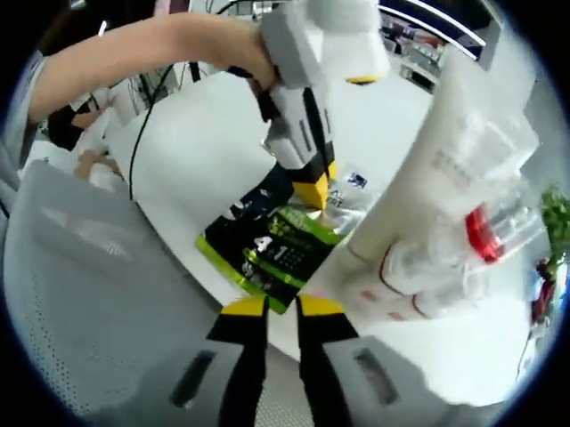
camera to point <234, 222> distance pls
Options: 7 inches | 22 inches | 38 inches | 13 inches
Answer: 7 inches
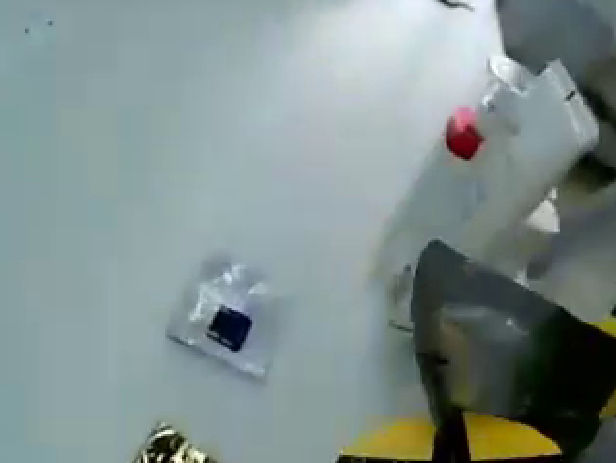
camera to point <336, 301> distance pls
Options: 1 inch | 5 inches | 10 inches | 2 inches
Answer: 10 inches
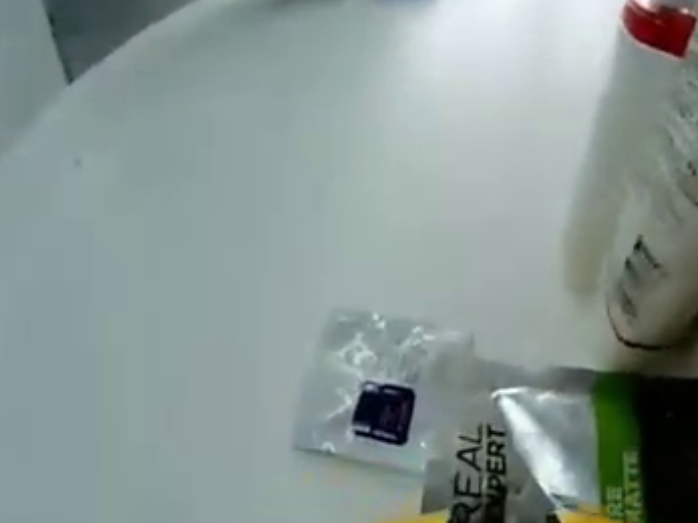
camera to point <210, 340> distance pls
Options: 11 inches | 5 inches | 8 inches | 4 inches
Answer: 8 inches
